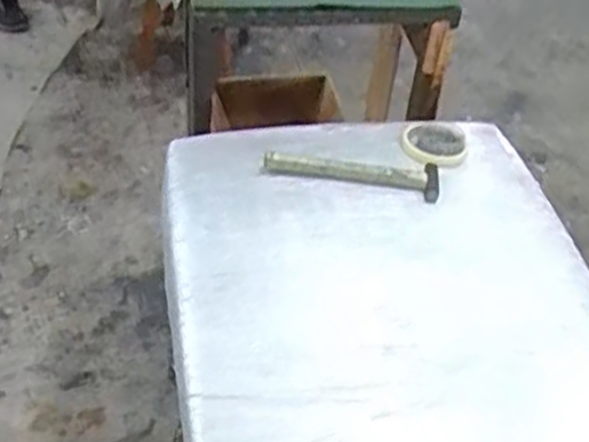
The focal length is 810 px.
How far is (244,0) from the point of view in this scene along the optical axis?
1.153 metres

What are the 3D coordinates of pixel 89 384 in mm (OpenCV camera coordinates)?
(-425, 339, 1658)

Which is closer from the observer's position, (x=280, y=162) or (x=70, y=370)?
(x=280, y=162)

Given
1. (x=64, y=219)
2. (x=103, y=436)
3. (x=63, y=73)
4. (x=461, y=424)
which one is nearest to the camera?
(x=461, y=424)

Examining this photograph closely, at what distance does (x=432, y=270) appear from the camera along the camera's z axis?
0.997 meters

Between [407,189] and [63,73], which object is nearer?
[407,189]

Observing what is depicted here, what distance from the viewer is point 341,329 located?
930 millimetres

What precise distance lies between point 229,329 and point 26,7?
80.99 inches

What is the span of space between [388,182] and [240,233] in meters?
0.220

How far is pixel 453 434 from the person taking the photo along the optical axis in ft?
2.719

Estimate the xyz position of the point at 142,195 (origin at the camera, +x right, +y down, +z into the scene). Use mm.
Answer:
(-384, -65, 2020)

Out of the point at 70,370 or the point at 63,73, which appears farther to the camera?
the point at 63,73

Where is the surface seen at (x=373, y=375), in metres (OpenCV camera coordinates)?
(0.085, 0.167, 0.879)

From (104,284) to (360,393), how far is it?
110.7 centimetres

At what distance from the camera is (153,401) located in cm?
161.0

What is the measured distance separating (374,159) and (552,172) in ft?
4.384

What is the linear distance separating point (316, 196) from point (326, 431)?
0.349 meters

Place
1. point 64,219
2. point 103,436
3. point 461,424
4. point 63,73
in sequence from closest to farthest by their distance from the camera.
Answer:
point 461,424, point 103,436, point 64,219, point 63,73

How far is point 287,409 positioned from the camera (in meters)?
0.843

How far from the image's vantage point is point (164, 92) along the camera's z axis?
234.2 cm

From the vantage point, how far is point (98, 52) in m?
2.559

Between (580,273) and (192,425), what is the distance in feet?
1.696

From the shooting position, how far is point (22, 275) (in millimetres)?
1865
